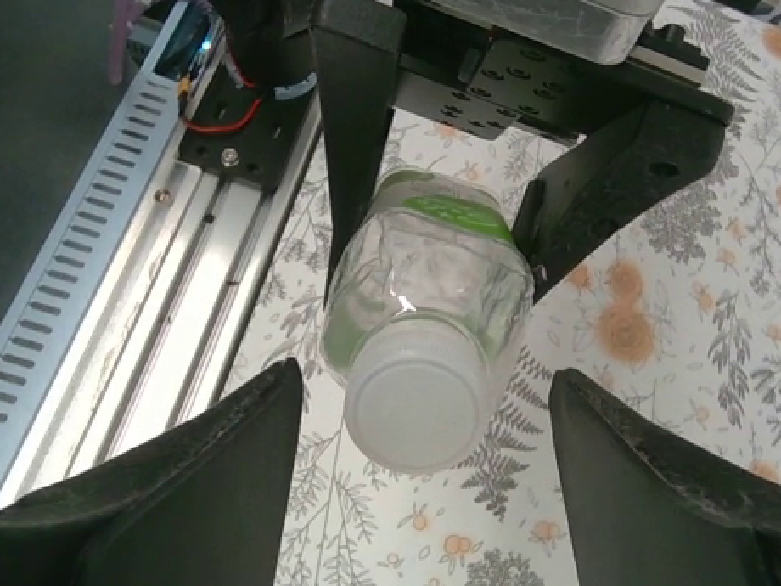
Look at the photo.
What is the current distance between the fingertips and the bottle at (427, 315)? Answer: approx. 0.8 inches
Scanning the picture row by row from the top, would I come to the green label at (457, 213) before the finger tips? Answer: yes
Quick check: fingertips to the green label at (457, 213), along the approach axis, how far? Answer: approx. 2.8 inches
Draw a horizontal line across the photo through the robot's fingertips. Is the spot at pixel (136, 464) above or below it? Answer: below
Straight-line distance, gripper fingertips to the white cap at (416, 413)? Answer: approx. 0.3 inches
